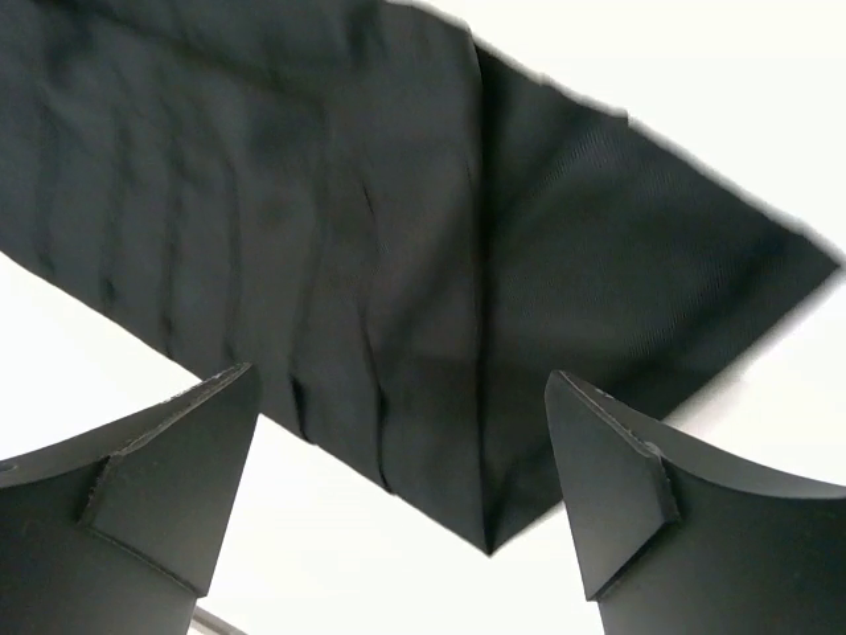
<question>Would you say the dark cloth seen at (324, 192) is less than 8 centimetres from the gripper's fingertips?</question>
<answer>no</answer>
